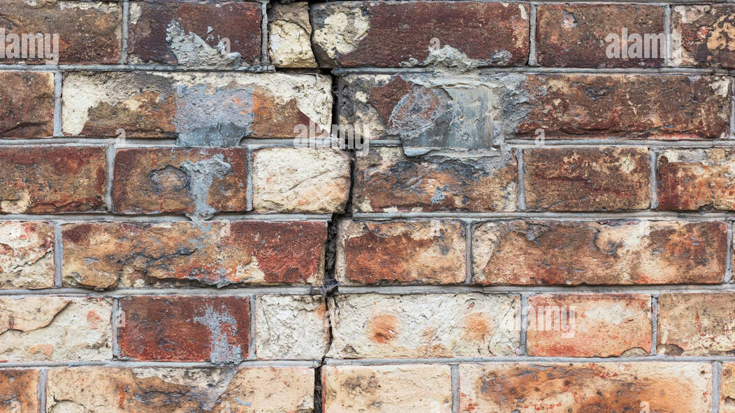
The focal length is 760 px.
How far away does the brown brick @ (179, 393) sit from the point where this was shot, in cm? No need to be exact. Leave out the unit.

65

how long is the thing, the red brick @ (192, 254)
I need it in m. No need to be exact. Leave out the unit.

0.22

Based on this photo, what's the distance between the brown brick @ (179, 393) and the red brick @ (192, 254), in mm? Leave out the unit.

120

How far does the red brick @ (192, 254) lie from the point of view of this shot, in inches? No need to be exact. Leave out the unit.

26

